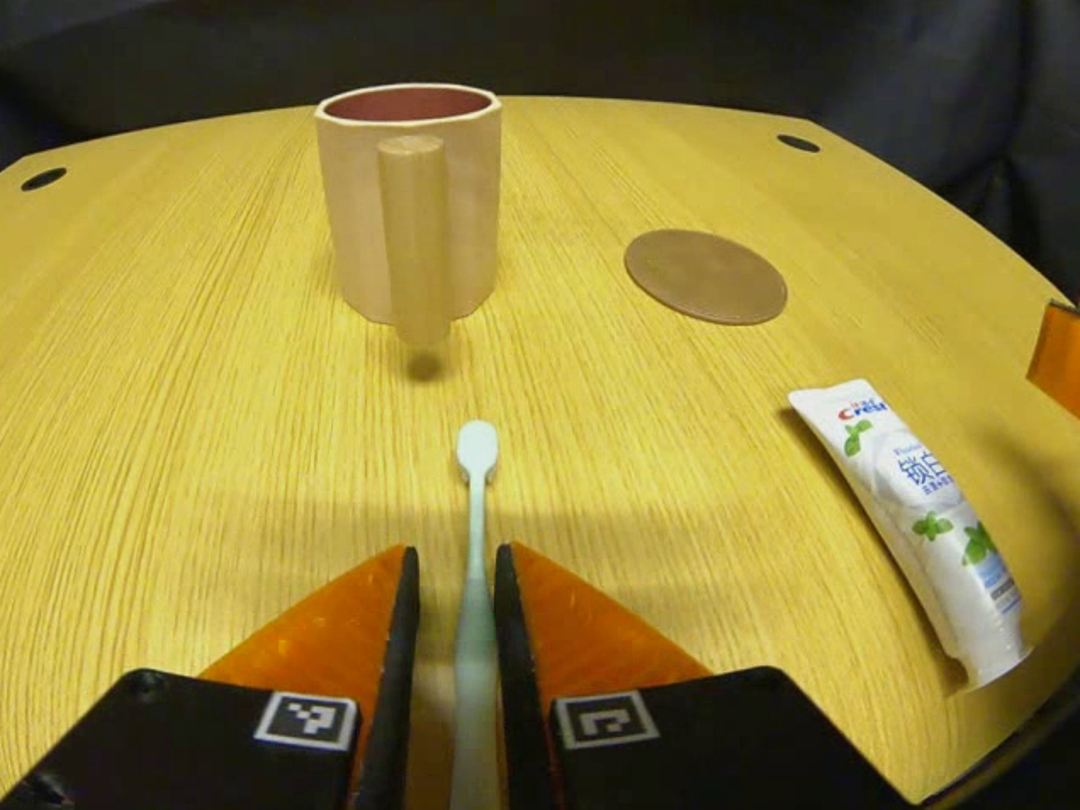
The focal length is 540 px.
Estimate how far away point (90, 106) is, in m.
0.47
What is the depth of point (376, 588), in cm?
11.6
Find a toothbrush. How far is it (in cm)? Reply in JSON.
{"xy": [472, 661], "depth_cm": 10.9}
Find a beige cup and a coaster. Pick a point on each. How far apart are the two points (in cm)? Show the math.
Beige cup: at (411, 189), depth: about 16.0 cm
Coaster: at (691, 265), depth: about 26.1 cm
Difference across the image: about 13.5 cm
Depth difference = 26.1 - 16.0 = 10.1 cm
Distance = sqrt(difference across the image^2 + depth difference^2) = sqrt(13.5^2 + 10.1^2) = 16.9 cm
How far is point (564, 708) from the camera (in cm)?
6.5
